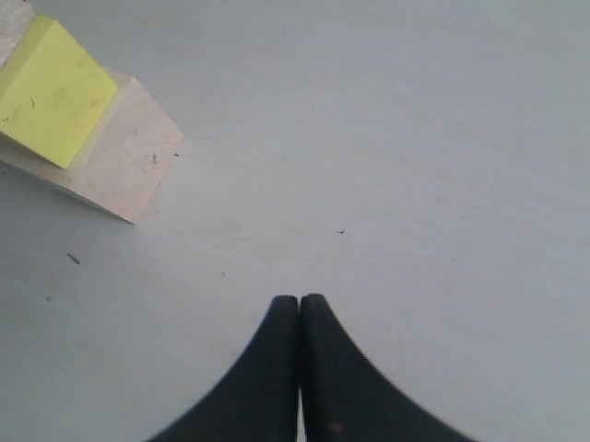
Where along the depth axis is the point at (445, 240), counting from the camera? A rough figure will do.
Approximately 12 in.
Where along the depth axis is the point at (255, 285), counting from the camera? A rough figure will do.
Approximately 12 in.
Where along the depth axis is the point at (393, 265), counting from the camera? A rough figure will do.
Approximately 12 in.
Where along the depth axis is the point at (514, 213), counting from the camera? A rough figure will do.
Approximately 12 in.
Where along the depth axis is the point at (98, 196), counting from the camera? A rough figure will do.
Approximately 11 in.
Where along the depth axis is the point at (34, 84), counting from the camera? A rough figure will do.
Approximately 9 in.
